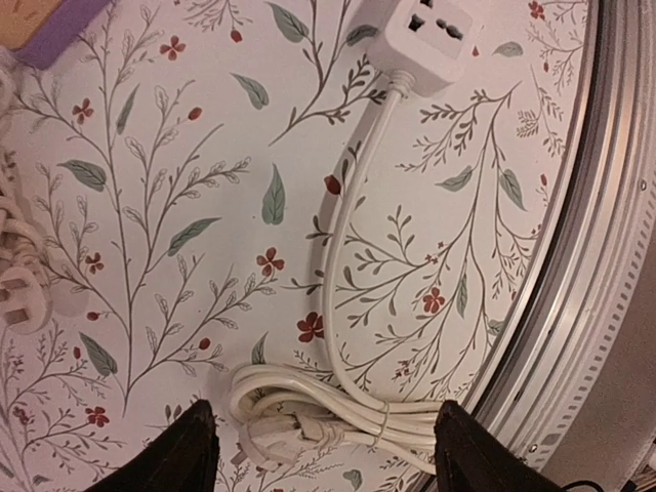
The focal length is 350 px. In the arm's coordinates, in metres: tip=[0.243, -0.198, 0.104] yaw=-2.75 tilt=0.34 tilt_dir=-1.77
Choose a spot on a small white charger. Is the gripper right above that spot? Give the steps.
Small white charger: at (426, 38)
Spot straight below the gripper: (290, 305)
Offset right in the picture ≈ 0.067 m
Offset up in the picture ≈ 0.147 m
Picture right, in the arm's axes = (cos(yaw), sin(yaw)) = (cos(-2.75), sin(-2.75)) = (-0.924, -0.382)
Picture up, in the arm's axes = (-sin(yaw), cos(yaw)) = (0.382, -0.924)
Move = offset right · picture right + offset up · picture up = 0.067 · (-0.924, -0.382) + 0.147 · (0.382, -0.924) = (-0.006, -0.161) m
Goal = tip + move = (0.243, -0.198) + (-0.006, -0.161) = (0.237, -0.359) m
Distance to move = √((-0.006)² + (-0.161)²) = 0.161 m
Lined up (within 0.02 m)? 0.161 ≥ 0.02, so no
